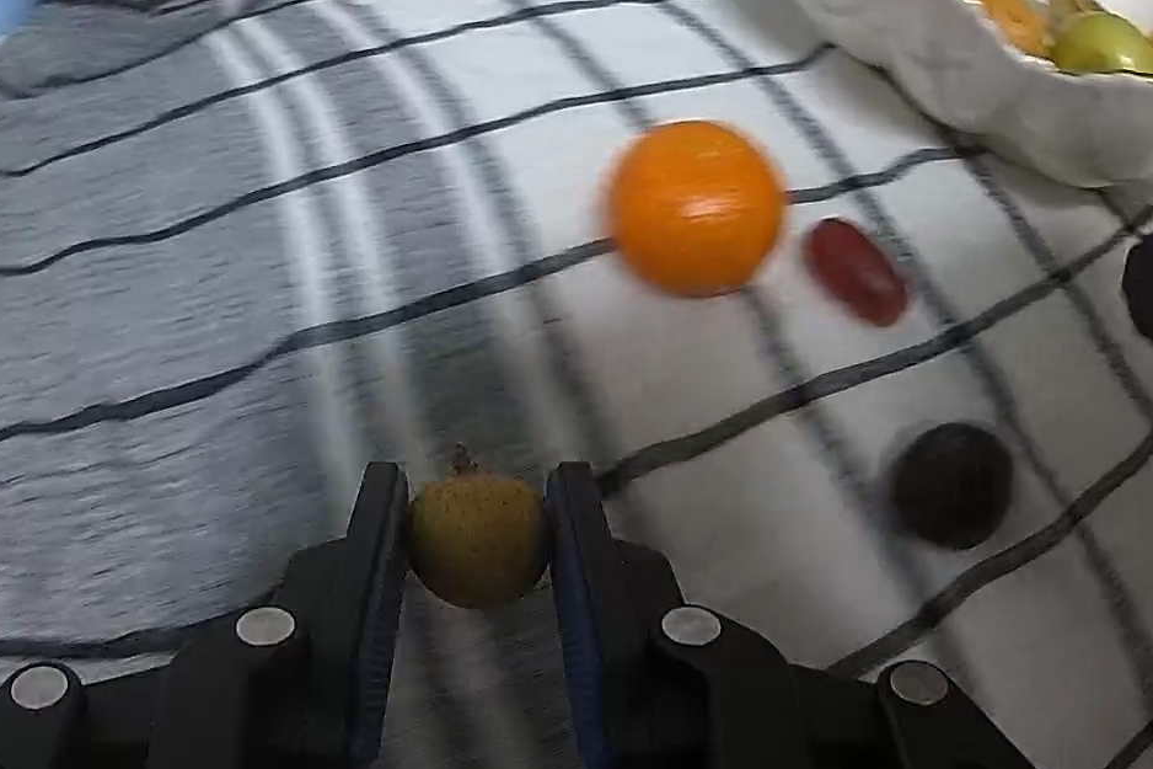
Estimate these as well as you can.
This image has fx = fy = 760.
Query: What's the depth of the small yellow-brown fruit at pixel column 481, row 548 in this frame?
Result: 10.6 centimeters
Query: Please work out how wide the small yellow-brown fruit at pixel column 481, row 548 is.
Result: 2.2 centimeters
